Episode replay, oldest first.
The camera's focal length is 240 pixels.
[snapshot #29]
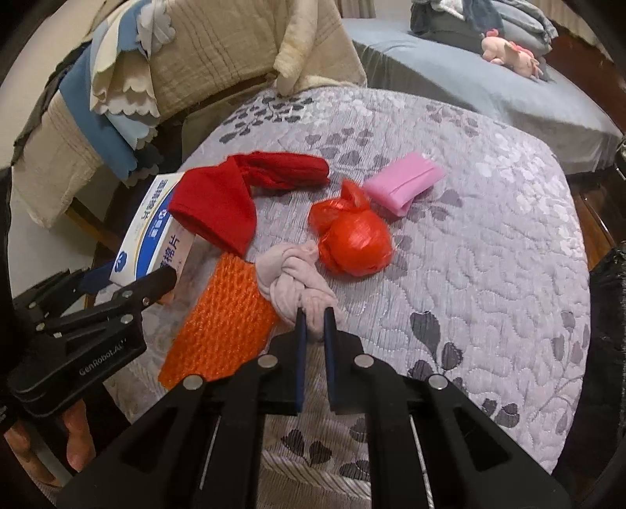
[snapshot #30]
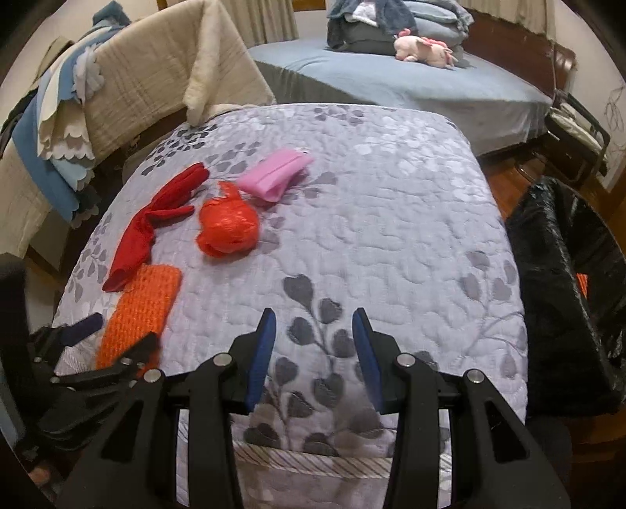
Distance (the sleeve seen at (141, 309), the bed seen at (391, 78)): 81.0 cm
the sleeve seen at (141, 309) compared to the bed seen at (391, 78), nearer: the sleeve
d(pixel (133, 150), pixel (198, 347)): 226.0 cm
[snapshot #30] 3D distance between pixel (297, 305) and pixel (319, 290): 2.1 cm
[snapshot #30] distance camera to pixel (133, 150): 151.3 cm
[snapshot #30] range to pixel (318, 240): 21.4 cm
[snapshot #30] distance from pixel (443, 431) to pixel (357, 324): 11.0 cm
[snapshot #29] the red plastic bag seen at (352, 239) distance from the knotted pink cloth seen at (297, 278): 4.8 cm
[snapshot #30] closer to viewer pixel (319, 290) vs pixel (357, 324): pixel (357, 324)
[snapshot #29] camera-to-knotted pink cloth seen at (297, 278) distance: 13.8 cm
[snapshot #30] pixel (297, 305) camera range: 18.2 cm
